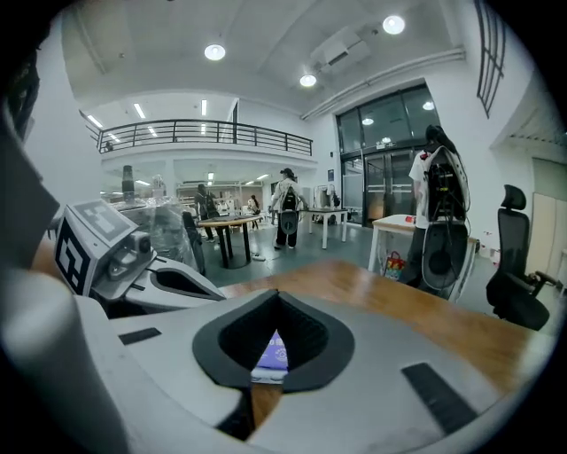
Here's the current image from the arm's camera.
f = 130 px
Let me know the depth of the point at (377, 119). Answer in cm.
I'd say 274.4 cm.

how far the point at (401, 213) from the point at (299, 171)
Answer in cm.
Roughly 377.7 cm in a straight line.

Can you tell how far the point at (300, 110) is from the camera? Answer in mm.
Somewhere near 4051 mm.

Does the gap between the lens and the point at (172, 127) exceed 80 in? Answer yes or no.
Yes.

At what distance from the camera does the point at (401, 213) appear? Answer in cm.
It's roughly 282.7 cm from the lens.

